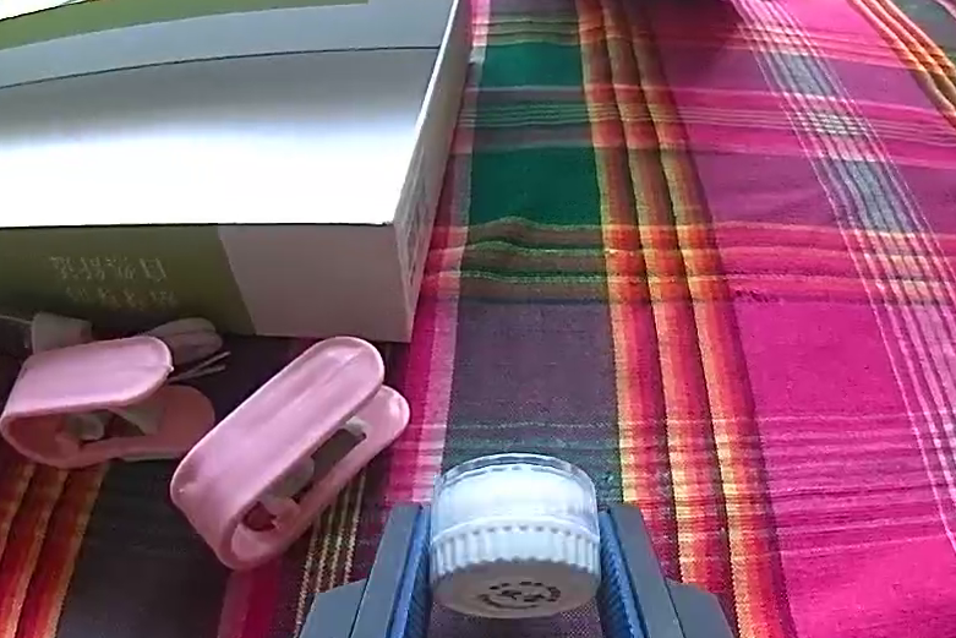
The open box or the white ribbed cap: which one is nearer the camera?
The white ribbed cap
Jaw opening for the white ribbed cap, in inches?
1.0 inches
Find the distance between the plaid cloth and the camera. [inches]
6.9 inches
